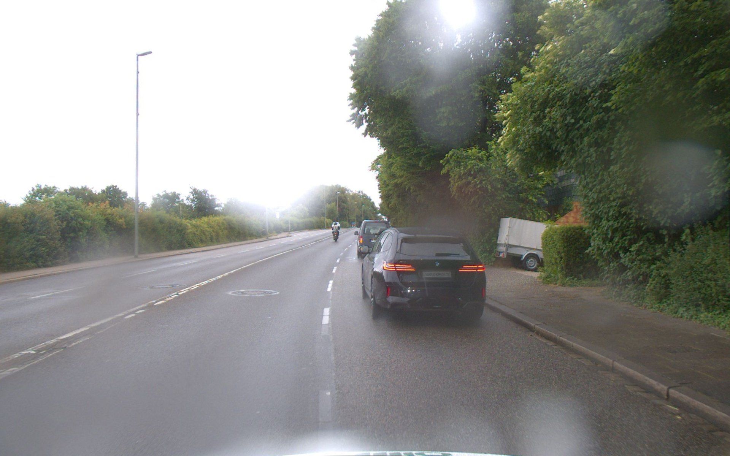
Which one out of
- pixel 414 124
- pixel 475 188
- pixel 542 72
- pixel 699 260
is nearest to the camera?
pixel 699 260

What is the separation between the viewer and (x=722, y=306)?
861 cm

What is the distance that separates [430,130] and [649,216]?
767 inches

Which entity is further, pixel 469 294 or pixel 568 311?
pixel 568 311

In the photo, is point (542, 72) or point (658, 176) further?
point (542, 72)

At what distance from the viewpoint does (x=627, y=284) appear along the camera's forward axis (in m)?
11.5

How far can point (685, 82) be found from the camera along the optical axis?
8.81m

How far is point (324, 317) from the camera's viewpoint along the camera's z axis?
34.7ft

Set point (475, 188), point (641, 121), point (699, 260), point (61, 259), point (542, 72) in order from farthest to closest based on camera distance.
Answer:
point (61, 259) → point (475, 188) → point (542, 72) → point (641, 121) → point (699, 260)

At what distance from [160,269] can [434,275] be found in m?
16.7

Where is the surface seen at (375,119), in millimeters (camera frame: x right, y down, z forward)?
(224, -5497, 33805)

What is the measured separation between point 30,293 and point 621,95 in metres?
14.2

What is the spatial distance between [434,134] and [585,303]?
17835 millimetres

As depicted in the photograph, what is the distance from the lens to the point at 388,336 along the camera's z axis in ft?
29.3

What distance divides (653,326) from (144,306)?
8739 millimetres

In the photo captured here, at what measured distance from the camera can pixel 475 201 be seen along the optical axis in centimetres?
2280

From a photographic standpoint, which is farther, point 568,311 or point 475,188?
point 475,188

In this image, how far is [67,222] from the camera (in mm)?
27144

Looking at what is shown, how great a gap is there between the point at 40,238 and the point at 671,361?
79.8ft

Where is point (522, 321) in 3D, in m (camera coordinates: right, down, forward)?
(2.30, 1.40, 9.28)

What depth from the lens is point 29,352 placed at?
745cm

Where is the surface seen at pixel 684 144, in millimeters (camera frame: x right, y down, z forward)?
(5896, -1438, 11545)

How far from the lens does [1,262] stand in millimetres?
21936
